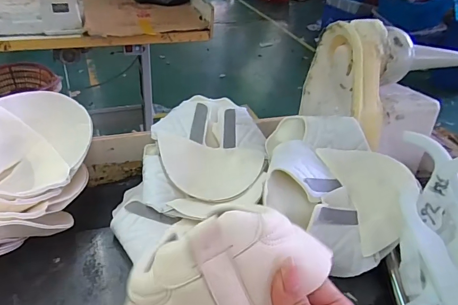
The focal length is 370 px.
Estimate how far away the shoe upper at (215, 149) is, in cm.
58.2
